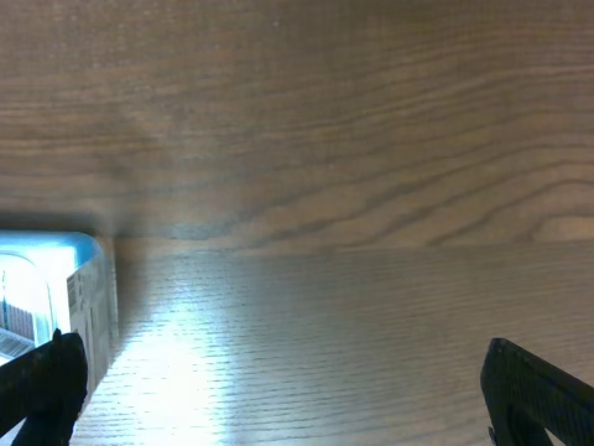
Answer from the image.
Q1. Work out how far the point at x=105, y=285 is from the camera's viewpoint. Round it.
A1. 28 cm.

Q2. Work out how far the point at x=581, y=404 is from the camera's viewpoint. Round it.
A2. 7 cm.

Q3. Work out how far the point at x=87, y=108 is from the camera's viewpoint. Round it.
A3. 26 cm.

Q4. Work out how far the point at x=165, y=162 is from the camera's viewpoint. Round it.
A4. 27 cm.

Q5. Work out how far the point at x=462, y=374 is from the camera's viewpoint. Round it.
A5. 32 cm.

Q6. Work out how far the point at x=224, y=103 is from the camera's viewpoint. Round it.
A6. 27 cm.

